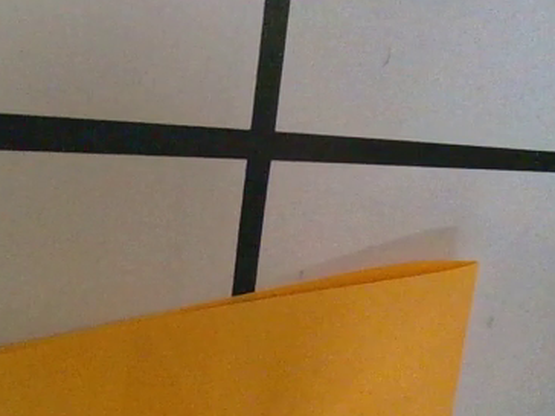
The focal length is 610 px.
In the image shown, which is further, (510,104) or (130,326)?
(510,104)

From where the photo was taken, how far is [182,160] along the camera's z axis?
0.255 feet

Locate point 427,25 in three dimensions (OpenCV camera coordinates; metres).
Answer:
(0.023, -0.028, 0.097)

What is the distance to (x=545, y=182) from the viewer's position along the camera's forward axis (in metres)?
0.124

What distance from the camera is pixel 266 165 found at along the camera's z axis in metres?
0.085

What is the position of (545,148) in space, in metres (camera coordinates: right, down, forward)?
(0.051, -0.011, 0.121)

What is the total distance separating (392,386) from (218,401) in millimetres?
37

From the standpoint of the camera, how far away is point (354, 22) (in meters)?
0.089

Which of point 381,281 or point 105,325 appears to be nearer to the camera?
point 105,325

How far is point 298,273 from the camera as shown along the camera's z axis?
0.093 m

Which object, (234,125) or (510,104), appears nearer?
(234,125)

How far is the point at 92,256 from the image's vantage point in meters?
0.073

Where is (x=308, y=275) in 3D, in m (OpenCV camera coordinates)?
(0.005, 0.010, 0.094)

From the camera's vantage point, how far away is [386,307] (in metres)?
0.103

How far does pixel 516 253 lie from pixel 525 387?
36 millimetres

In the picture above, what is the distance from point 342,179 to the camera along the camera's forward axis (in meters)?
0.094

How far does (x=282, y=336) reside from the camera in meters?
0.092

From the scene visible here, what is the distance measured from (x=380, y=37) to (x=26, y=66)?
5.1 cm

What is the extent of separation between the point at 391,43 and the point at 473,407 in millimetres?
79
